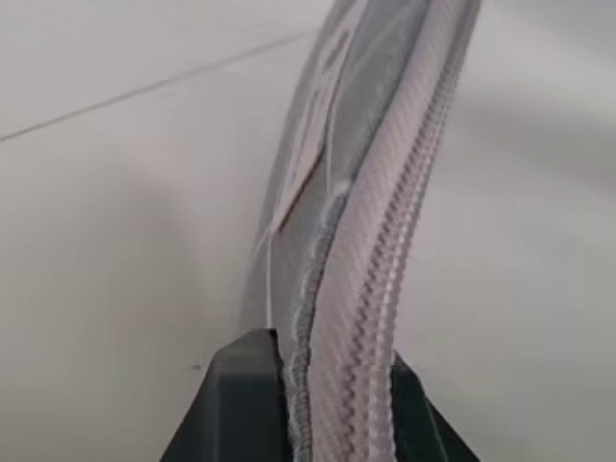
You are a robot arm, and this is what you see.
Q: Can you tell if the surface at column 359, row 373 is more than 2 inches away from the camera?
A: yes
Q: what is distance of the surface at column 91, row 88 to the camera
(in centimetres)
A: approx. 31.0 centimetres
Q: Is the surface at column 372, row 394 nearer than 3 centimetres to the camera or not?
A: no
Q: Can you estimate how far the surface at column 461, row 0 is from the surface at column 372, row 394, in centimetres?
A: approx. 5.1 centimetres
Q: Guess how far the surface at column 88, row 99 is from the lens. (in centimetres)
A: approx. 30.2 centimetres
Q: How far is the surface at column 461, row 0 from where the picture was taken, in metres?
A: approx. 0.092 metres
